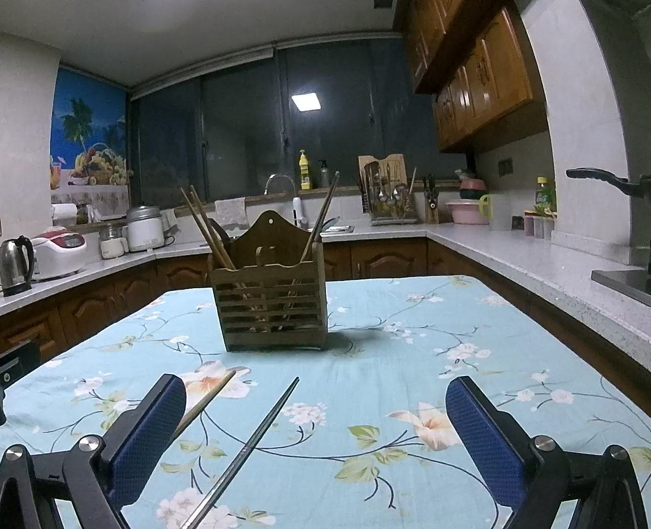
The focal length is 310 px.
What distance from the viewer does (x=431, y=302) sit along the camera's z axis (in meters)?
0.537

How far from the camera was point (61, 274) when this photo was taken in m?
1.012

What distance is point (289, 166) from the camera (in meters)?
2.083

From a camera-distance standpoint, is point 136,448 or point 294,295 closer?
point 136,448

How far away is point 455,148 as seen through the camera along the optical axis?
1.703 meters

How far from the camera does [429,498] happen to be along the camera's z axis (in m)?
0.151

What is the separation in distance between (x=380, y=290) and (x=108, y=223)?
196.2 cm

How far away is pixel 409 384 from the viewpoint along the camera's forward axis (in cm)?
29.2

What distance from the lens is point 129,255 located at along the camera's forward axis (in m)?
1.638

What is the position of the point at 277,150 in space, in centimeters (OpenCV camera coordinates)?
(-33.4, -80.7, 208.6)

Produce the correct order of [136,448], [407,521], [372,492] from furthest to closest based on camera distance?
[372,492]
[407,521]
[136,448]

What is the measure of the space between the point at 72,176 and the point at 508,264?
235.7cm

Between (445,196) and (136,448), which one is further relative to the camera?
(445,196)

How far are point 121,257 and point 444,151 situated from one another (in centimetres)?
216.7

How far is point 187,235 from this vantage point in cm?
208.3

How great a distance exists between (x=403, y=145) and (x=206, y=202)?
57.81 inches

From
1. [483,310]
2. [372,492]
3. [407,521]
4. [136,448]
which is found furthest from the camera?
[483,310]

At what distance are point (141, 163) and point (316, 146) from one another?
4.838 feet

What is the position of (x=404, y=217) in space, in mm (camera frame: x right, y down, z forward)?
(457, -273, 1764)

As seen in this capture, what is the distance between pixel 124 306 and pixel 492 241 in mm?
1568

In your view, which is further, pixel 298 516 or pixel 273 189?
pixel 273 189

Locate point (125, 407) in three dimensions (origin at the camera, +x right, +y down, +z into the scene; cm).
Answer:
(-21.5, 15.1, 26.0)

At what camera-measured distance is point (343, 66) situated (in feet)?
6.402
